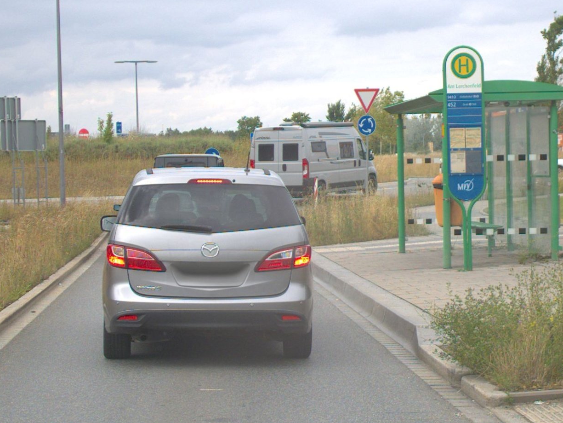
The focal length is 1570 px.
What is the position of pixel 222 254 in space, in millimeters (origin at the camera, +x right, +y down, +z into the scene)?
(-457, 329, 12166)

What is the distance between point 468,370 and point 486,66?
380 inches

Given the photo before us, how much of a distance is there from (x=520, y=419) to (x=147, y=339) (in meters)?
3.55

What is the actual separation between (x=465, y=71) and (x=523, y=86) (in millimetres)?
880

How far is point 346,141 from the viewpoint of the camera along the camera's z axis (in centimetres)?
5034

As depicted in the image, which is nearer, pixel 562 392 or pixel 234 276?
pixel 562 392

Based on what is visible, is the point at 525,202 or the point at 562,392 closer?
the point at 562,392

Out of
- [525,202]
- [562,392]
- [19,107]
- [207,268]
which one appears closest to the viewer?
[562,392]

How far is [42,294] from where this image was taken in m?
19.3

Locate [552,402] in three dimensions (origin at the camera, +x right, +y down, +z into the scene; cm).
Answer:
(174, 122, 1015)

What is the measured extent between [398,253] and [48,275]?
672cm

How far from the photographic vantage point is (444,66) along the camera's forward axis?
2098 centimetres

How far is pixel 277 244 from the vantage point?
40.2 ft

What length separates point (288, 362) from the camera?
12770 millimetres

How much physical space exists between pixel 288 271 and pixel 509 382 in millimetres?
2363

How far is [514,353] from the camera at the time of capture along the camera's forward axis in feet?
35.1

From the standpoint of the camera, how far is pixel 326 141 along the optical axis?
161ft

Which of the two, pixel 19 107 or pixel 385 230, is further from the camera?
pixel 19 107

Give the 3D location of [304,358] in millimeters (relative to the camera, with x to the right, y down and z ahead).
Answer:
(181, 1157, 12484)

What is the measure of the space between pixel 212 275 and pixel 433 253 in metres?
14.0

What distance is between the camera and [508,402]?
33.1 feet

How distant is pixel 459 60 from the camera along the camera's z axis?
818 inches

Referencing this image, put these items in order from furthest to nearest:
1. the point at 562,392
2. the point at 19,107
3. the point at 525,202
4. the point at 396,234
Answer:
the point at 19,107 → the point at 396,234 → the point at 525,202 → the point at 562,392
